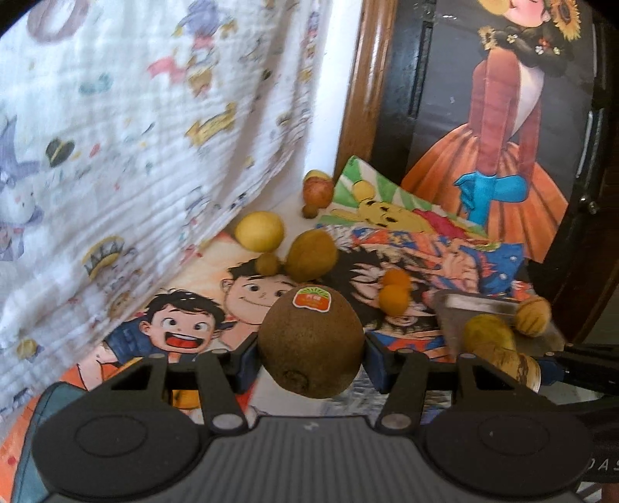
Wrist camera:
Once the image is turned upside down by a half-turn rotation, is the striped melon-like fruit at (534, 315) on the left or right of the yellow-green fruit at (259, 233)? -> left
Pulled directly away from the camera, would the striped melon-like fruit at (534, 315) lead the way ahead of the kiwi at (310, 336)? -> yes
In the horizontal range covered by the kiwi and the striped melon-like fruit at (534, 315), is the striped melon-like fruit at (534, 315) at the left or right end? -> right
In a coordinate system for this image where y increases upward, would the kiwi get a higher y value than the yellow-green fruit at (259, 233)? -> no
